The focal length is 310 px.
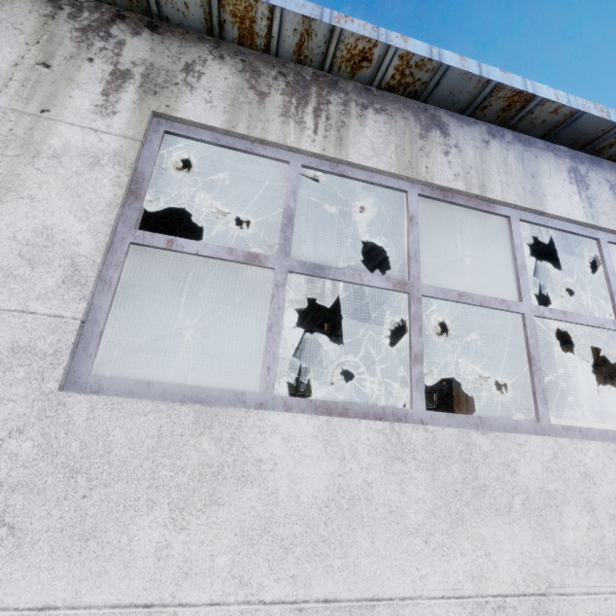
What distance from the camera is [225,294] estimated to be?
11289mm

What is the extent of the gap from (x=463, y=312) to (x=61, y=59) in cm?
1115

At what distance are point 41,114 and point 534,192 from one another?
14.0 ft

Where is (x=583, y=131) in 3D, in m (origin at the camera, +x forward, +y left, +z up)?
(3.28, -2.89, 1.85)

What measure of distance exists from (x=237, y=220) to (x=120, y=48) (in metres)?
3.53

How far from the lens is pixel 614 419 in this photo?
37.9 ft

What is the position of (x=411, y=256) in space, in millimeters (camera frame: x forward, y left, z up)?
(2623, -871, 437)

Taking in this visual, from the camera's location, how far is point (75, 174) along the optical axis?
2102 mm

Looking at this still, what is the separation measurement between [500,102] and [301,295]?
27.1 ft

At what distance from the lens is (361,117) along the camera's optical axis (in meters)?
2.90

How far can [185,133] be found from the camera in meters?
2.47

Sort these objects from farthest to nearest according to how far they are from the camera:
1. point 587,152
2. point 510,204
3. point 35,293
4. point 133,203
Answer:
1. point 587,152
2. point 510,204
3. point 133,203
4. point 35,293

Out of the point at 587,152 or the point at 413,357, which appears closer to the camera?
the point at 413,357

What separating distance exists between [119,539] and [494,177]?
13.2 feet

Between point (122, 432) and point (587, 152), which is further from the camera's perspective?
point (587, 152)

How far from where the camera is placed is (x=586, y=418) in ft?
40.9

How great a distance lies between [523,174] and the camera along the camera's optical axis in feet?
10.5

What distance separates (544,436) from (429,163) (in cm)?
247

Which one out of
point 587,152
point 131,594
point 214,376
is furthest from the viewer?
point 214,376

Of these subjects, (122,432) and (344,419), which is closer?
(122,432)

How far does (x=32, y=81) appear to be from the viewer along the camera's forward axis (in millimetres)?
2235

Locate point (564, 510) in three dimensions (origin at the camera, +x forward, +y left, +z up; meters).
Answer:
(2.19, -1.81, -1.43)

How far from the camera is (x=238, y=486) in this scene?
1.77 meters
